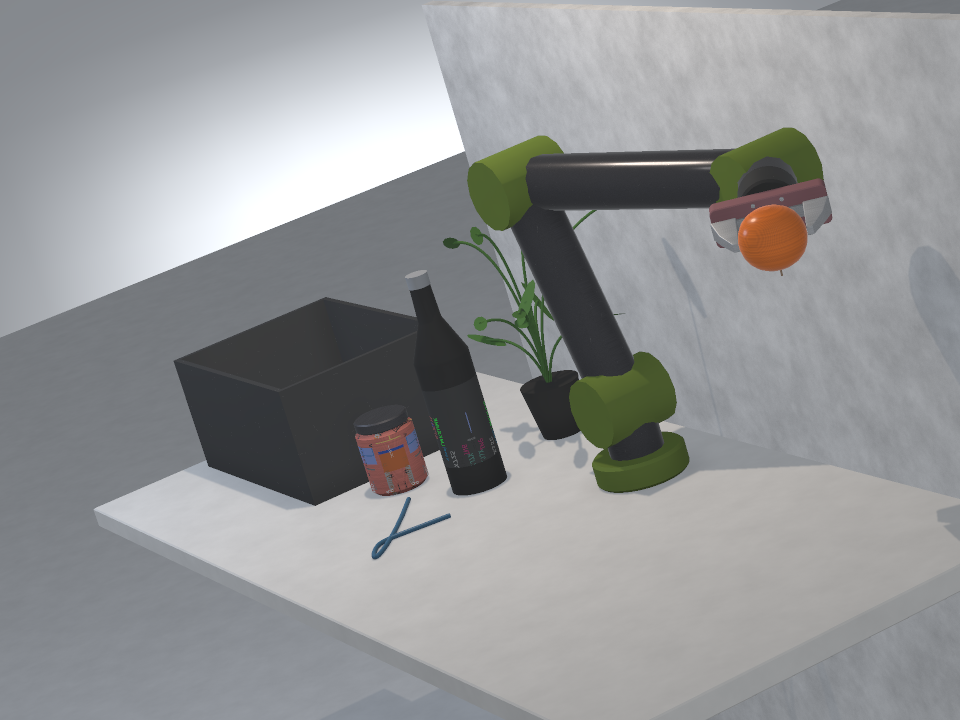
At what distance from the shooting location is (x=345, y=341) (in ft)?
14.806

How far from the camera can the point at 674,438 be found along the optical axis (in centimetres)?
386.2

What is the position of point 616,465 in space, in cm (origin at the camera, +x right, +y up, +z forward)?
(17.3, -13.4, 382.6)

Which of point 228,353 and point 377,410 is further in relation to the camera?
point 228,353

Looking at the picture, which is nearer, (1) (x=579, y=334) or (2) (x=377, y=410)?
(1) (x=579, y=334)

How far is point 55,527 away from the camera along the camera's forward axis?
263.64 inches

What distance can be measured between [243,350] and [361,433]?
458mm

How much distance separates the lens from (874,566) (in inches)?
131.85

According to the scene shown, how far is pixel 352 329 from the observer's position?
14.668ft

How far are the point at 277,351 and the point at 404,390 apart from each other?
1.224 ft

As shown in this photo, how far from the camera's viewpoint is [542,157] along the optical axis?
3.807 metres

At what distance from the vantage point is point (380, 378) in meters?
4.170

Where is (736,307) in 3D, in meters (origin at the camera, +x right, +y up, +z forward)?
(0.348, 0.071, 4.095)

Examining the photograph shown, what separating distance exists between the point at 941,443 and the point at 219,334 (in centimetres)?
437.7

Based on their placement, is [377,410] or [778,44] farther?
[377,410]

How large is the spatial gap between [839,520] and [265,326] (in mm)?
1243

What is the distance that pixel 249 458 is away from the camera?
4.306m
